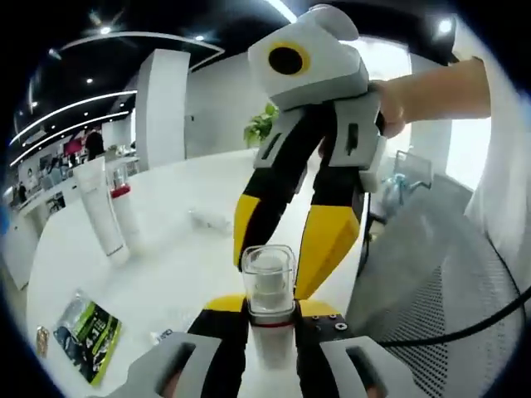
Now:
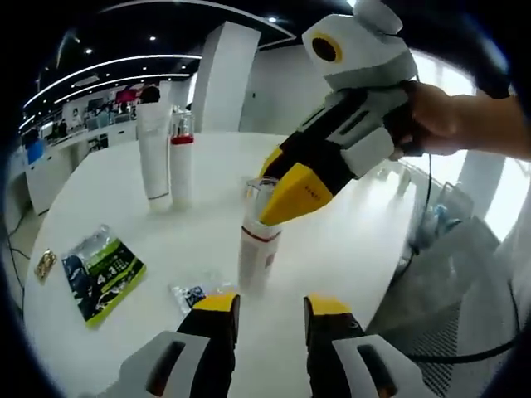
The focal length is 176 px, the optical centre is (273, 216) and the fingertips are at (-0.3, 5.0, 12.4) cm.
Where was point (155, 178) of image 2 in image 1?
[107, 234]
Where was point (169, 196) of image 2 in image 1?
[124, 247]
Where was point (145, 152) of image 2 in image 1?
[92, 212]
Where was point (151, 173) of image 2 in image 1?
[102, 231]
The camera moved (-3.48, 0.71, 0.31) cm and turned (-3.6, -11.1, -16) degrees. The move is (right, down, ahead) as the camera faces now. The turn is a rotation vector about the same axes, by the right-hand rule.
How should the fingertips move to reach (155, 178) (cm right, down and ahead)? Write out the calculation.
Match in image 1: (107, 234)
Lens distortion: too large to triangulate
Depth by eye ≈ 22.7 cm
Right of the camera ≈ -18.6 cm
Down from the camera ≈ -6.0 cm
From the fingertips = (right, down, depth) - fingertips = (-18.6, -6.0, 22.7) - (-0.3, 5.0, 12.4) = (-18.3, -11.0, 10.3) cm
If I closed now, would that point be between the fingertips? no
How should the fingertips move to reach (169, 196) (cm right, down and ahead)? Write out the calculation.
Match in image 1: (124, 247)
Lens distortion: too large to triangulate
Depth by eye ≈ 26.8 cm
Right of the camera ≈ -18.2 cm
Down from the camera ≈ -3.7 cm
From the fingertips = (right, down, depth) - fingertips = (-18.2, -3.7, 26.8) - (-0.3, 5.0, 12.4) = (-17.9, -8.7, 14.4) cm
If I closed now, would that point be between the fingertips? no
